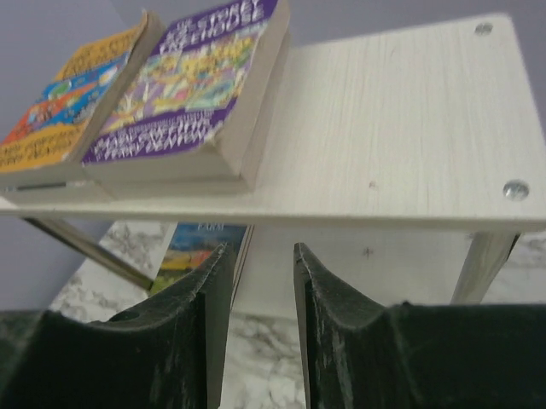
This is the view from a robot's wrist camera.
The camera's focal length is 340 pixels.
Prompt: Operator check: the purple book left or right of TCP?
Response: I'm going with left.

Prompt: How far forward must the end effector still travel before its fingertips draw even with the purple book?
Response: That'd be 5.7 in.

